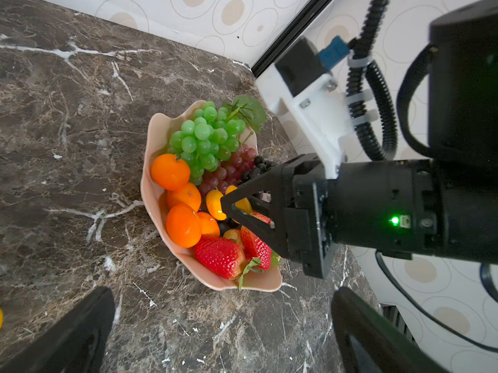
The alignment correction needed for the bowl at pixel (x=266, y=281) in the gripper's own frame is 53 mm right and 137 mm down.
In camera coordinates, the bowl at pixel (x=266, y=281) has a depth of 263 mm.
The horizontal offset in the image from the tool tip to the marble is 213 mm left.
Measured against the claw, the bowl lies right.
